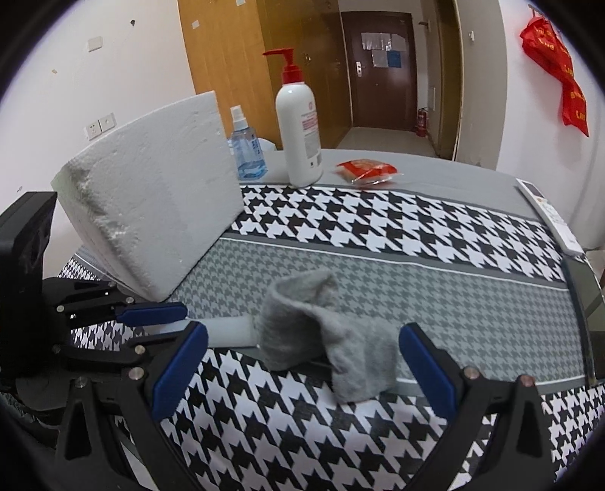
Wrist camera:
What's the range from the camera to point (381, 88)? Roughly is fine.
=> Maybe 265 centimeters.
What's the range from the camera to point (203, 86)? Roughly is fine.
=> Maybe 114 centimeters.
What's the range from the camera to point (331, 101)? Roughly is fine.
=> Maybe 214 centimeters.
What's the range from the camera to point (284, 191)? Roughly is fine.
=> Maybe 32 centimeters.
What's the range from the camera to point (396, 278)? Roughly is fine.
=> Maybe 18 centimeters.
